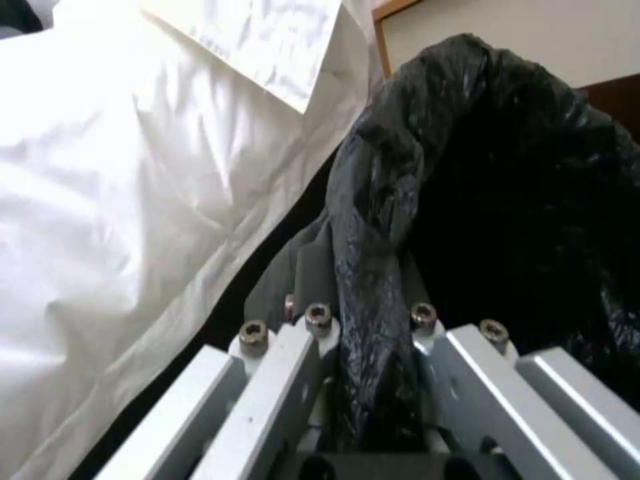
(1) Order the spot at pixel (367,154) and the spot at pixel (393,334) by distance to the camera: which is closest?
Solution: spot at pixel (393,334)
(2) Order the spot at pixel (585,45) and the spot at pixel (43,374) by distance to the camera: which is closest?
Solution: spot at pixel (43,374)
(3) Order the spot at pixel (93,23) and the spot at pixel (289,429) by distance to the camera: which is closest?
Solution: spot at pixel (289,429)
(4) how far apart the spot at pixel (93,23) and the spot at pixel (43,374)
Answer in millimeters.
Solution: 217
